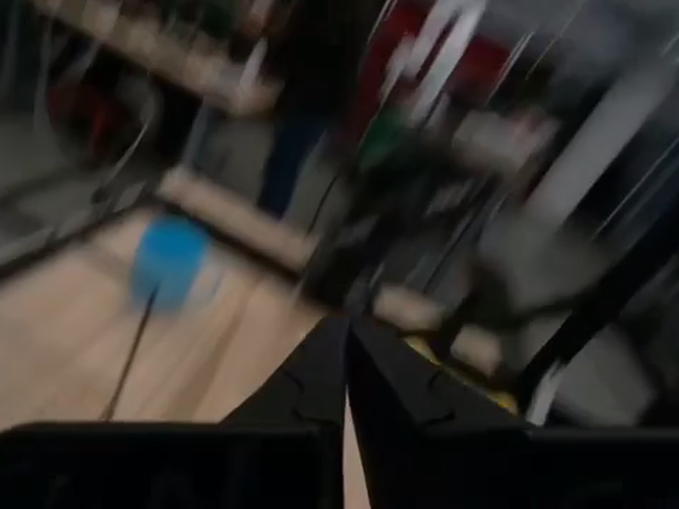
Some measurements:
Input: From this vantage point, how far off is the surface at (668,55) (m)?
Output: 3.28
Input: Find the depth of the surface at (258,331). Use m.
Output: 0.66
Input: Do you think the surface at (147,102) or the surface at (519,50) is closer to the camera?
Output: surface at (147,102)
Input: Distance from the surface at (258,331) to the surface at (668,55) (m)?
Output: 3.83
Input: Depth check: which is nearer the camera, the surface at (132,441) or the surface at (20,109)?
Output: surface at (132,441)
